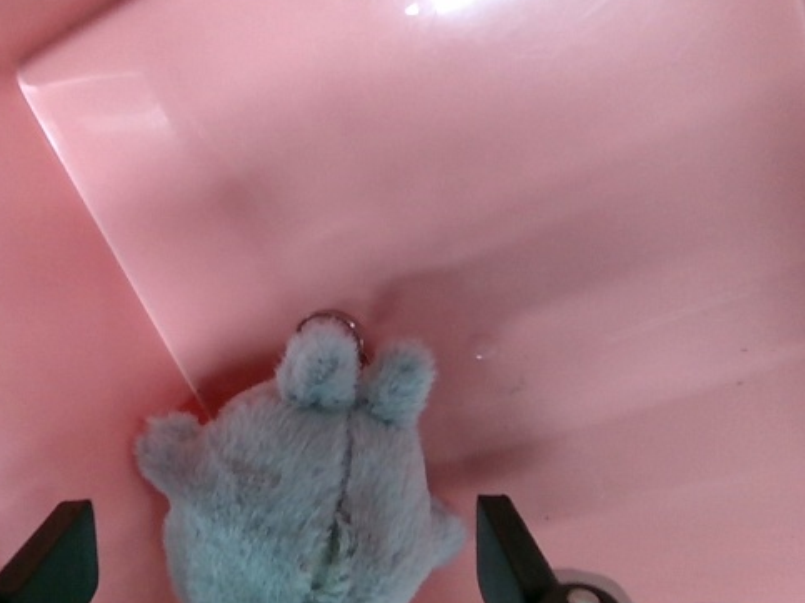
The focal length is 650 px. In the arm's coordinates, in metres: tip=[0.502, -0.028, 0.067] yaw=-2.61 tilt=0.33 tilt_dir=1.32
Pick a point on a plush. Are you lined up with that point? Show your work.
Plush: pixel (304, 530)
Going straight down, the gripper lands at: (306, 461)
Offset right in the picture ≈ 0.002 m
Offset up in the picture ≈ -0.015 m
Picture right, in the arm's axes = (cos(yaw), sin(yaw)) = (cos(-2.61), sin(-2.61)) = (-0.862, -0.507)
Picture up, in the arm's axes = (-sin(yaw), cos(yaw)) = (0.507, -0.862)
Move = offset right · picture right + offset up · picture up = 0.002 · (-0.862, -0.507) + (-0.015) · (0.507, -0.862) = (-0.009, 0.012) m
Goal = tip + move = (0.502, -0.028) + (-0.009, 0.012) = (0.493, -0.016) m
Distance to move = √((-0.009)² + 0.012²) = 0.015 m
Lined up (within 0.02 m)? 0.015 < 0.02, so yes
